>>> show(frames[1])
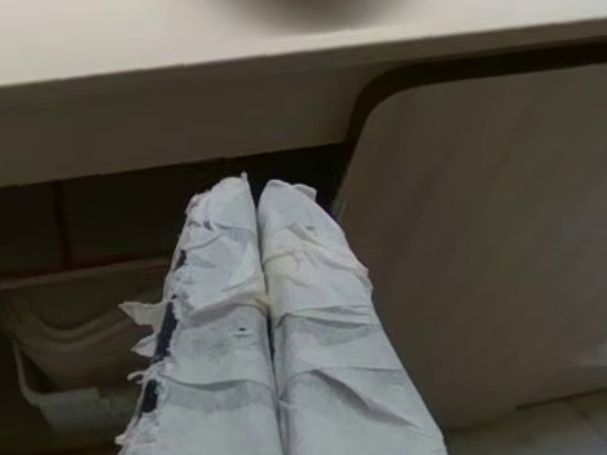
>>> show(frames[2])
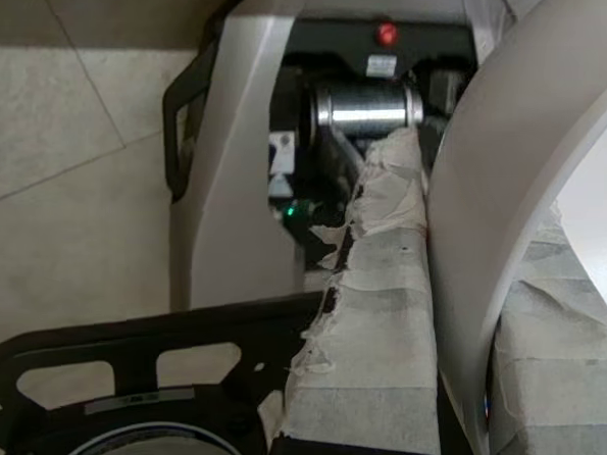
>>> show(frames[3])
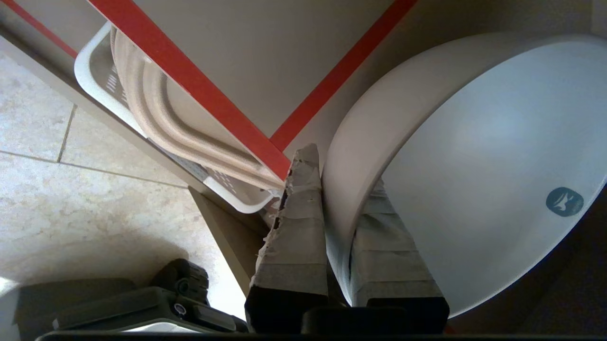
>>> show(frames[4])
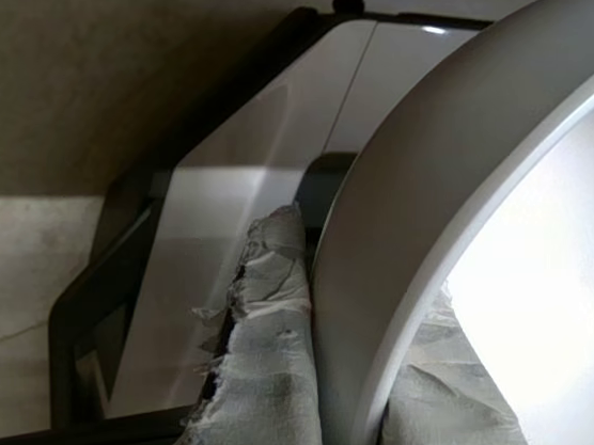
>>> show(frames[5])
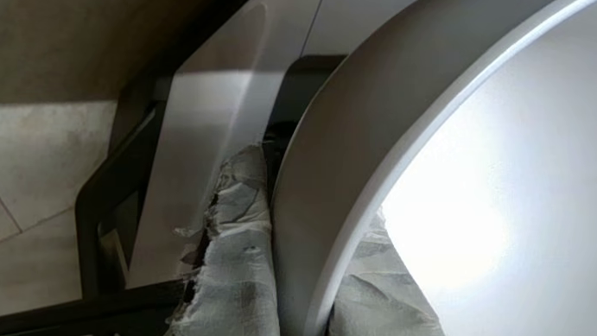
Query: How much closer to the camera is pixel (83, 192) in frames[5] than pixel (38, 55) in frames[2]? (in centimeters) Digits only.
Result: 58.9
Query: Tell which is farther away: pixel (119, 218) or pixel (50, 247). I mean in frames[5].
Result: pixel (50, 247)
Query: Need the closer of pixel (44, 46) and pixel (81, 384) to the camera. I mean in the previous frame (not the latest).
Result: pixel (81, 384)
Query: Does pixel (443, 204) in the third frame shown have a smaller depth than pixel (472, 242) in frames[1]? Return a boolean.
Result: True
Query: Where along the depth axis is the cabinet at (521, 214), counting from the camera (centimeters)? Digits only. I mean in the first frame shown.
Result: 66.5
